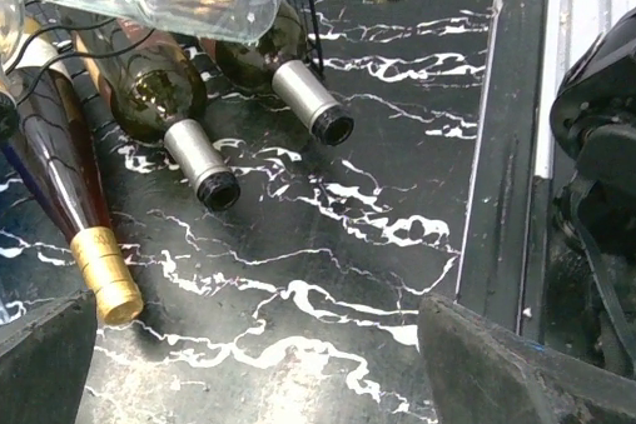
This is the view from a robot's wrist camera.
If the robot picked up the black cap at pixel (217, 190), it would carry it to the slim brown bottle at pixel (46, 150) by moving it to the left in the frame.
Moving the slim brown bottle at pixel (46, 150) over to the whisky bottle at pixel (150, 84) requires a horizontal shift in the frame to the right.
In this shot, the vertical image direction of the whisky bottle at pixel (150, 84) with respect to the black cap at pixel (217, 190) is up.
